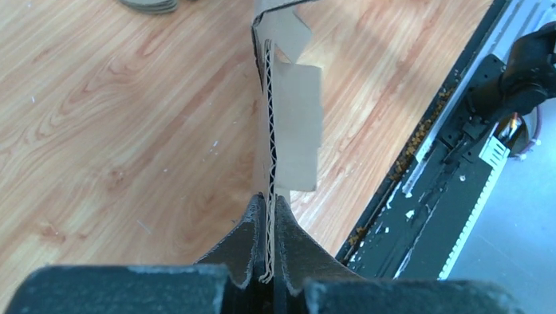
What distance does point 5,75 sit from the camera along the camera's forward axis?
1.303 feet

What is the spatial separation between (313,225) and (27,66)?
400 mm

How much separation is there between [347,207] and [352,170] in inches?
2.09

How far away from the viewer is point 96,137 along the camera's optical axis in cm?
40.6

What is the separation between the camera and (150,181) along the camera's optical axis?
0.410 m

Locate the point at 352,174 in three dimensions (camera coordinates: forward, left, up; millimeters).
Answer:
(478, -103, -24)

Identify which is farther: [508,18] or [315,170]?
[508,18]

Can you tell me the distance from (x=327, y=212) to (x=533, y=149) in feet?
1.247

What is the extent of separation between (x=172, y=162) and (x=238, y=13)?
23.5 cm

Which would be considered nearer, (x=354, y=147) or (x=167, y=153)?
(x=167, y=153)

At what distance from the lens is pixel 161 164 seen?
0.418 meters

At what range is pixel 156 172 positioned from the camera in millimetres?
415

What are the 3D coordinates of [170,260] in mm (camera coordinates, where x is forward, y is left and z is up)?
(395, 125, -120)

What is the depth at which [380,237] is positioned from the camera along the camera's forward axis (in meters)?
0.467

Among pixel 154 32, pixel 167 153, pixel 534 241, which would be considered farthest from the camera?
pixel 534 241

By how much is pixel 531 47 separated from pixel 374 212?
293 millimetres

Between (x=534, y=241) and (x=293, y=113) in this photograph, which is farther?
(x=534, y=241)

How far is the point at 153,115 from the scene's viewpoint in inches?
16.92

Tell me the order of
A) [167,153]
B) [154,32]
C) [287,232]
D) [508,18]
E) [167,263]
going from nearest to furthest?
[287,232], [167,263], [167,153], [154,32], [508,18]

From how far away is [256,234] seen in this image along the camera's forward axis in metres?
0.098

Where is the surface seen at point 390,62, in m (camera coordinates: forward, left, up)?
(0.539, -0.175, 0.147)

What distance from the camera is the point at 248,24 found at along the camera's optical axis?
0.493m

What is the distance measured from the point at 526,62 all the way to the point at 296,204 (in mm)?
345
